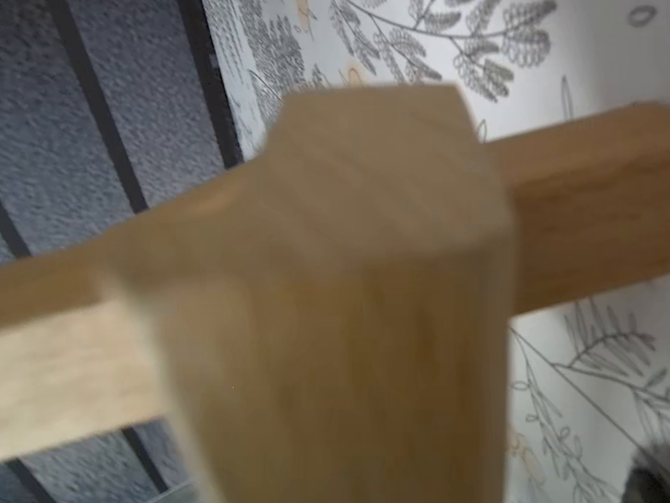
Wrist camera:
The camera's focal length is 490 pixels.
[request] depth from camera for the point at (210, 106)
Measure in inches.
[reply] 20.5in from the camera.
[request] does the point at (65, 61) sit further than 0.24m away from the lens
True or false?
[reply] true
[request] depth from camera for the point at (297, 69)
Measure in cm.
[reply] Depth: 22.1cm.
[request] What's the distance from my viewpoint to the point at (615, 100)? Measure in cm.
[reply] The camera is 6.3cm from the point at (615, 100).
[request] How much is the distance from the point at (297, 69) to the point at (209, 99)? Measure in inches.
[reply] Estimated: 12.5in.
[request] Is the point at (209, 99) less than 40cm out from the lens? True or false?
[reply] false
